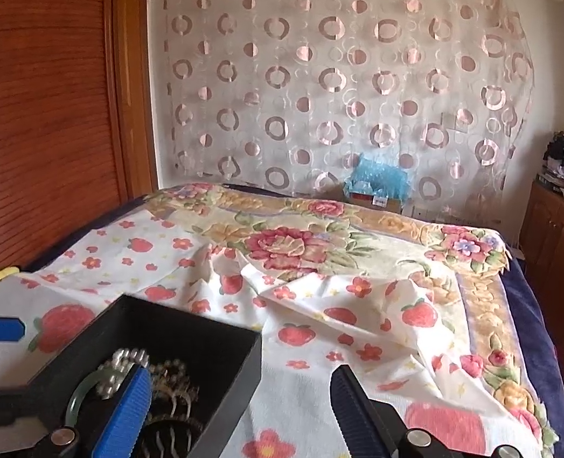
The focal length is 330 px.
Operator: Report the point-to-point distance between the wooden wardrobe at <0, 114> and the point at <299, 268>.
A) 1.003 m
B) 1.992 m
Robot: A
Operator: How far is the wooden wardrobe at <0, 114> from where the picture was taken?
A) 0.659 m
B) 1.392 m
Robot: A
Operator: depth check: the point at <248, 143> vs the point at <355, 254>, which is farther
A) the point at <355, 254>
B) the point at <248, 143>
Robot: B
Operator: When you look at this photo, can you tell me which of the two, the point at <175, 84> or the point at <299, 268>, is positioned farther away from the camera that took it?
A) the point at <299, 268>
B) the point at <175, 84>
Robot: B
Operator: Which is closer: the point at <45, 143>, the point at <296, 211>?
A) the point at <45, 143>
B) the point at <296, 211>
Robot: A
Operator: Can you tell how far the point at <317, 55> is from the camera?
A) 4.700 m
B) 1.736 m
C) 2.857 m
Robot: B
